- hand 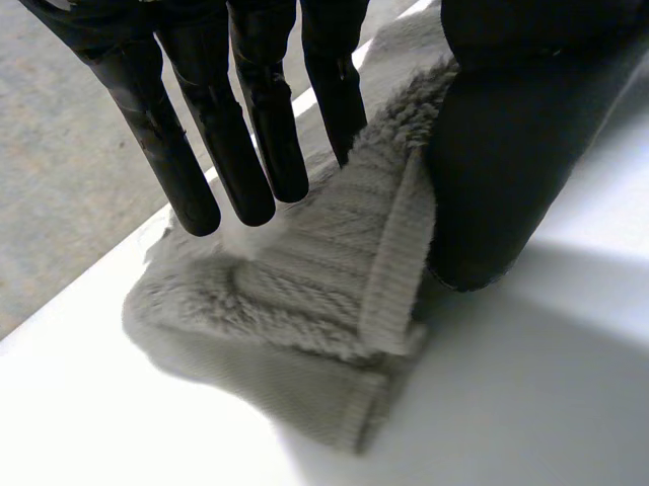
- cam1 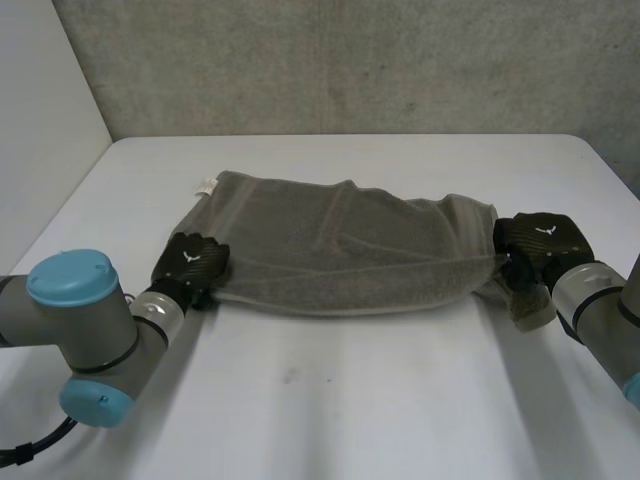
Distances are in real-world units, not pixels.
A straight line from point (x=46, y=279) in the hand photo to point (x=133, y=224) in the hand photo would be fourteen centimetres long.
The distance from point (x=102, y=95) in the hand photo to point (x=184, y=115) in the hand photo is ten centimetres.
